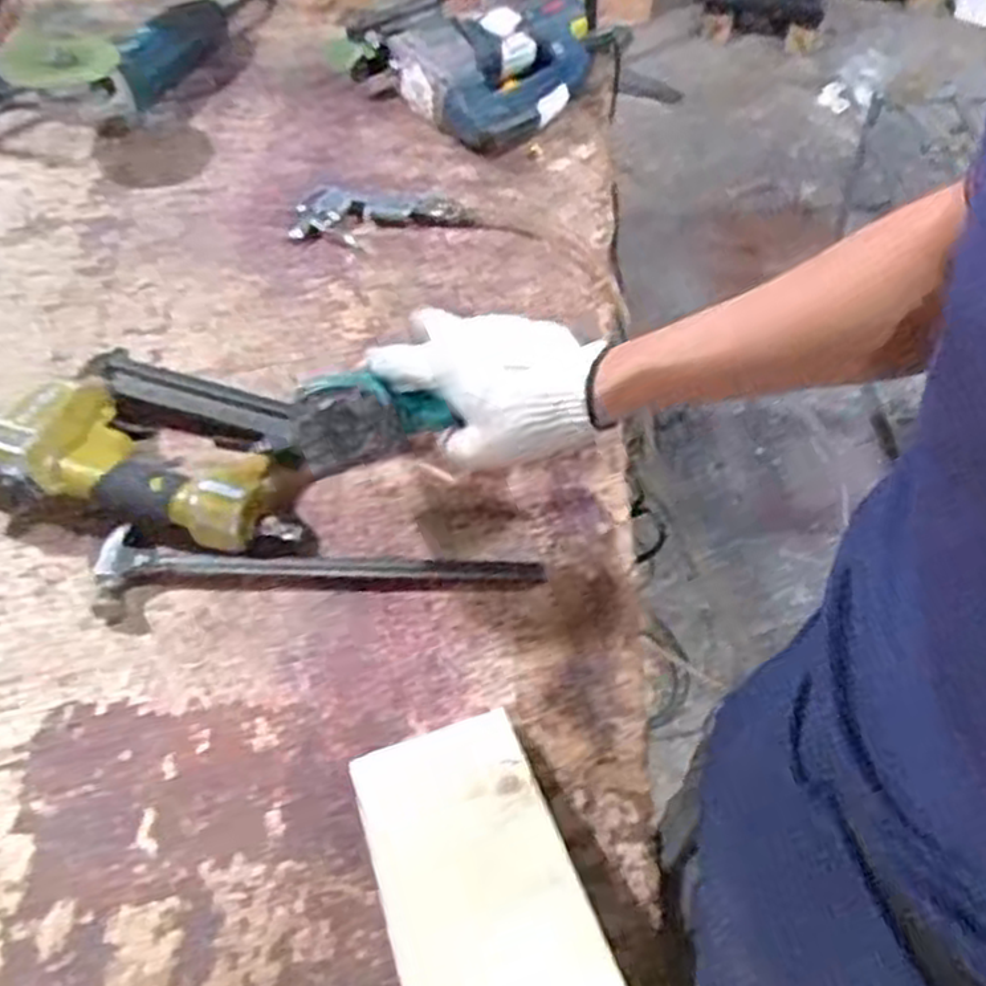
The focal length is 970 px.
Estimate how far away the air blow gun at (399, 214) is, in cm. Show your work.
Edge pixels: (288, 226), (536, 234)
True size across the line of sight ~ 23.2 cm
Size in the image = sqrt((536 - 288)**2 + (234 - 226)**2) = 248 px
Depth = focal length * true size / size in the image = 970 * 23.2 / 248 = 90.7 cm
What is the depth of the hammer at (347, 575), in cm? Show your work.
Edge pixels: (93, 572), (545, 572)
True size across the line of sight ~ 31.3 cm
Size in the image = 545 - 93 = 452 px
Depth = focal length * true size / size in the image = 970 * 31.3 / 452 = 67.2 cm
